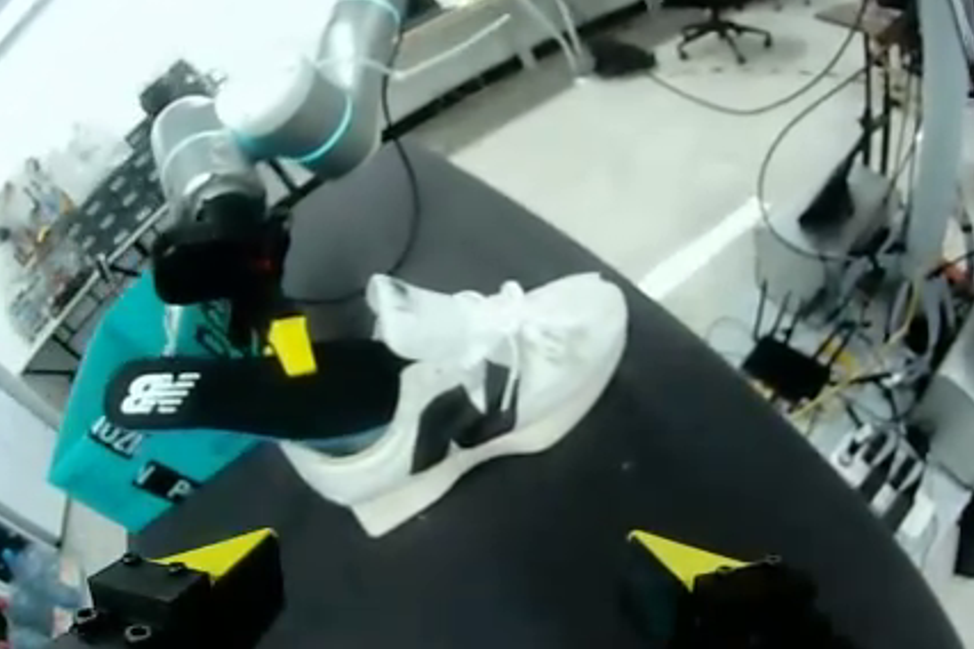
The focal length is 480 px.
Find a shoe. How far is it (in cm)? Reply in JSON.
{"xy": [511, 366], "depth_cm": 34.2}
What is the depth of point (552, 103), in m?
2.557
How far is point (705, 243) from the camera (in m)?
1.423
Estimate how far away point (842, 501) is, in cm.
23.0
